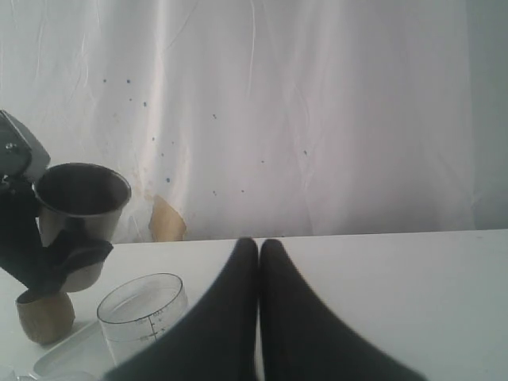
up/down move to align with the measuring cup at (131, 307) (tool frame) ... 24.4 centimeters down
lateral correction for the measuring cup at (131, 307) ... Left
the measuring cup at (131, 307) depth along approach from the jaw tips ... 29.0 centimeters
